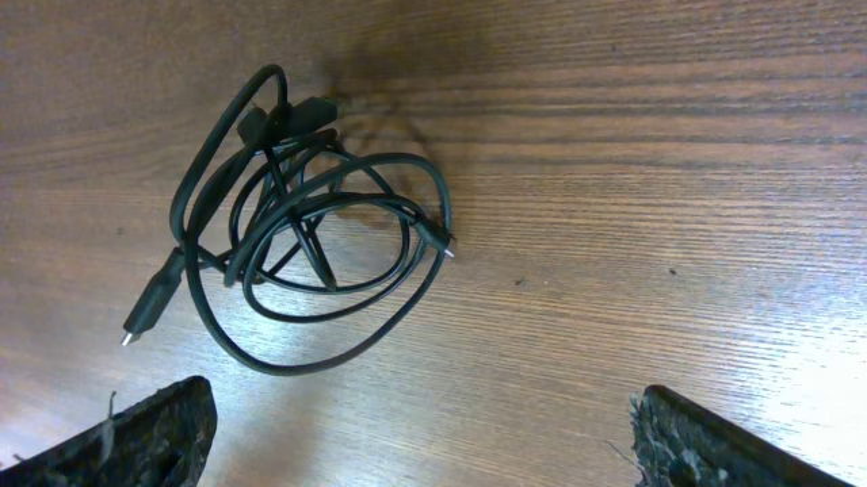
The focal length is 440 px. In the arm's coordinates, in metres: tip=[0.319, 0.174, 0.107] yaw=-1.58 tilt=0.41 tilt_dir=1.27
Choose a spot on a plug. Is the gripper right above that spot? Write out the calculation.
Plug: at (152, 303)
Spot straight below the gripper: (531, 248)
Offset right in the picture ≈ -0.117 m
Offset up in the picture ≈ -0.008 m
Picture right, in the arm's axes = (cos(yaw), sin(yaw)) = (cos(-1.58), sin(-1.58)) = (-0.009, -1.000)
Picture up, in the arm's axes = (-sin(yaw), cos(yaw)) = (1.000, -0.009)
Move = offset right × picture right + offset up × picture up = -0.117 × (-0.009, -1.000) + (-0.008) × (1.000, -0.009) = (-0.007, 0.117) m
New position = tip + move = (0.319, 0.174) + (-0.007, 0.117) = (0.312, 0.291) m
Length of the move = √((-0.007)² + 0.117²) = 0.117 m
Lined up (within 0.02 m)? 0.117 ≥ 0.02, so no
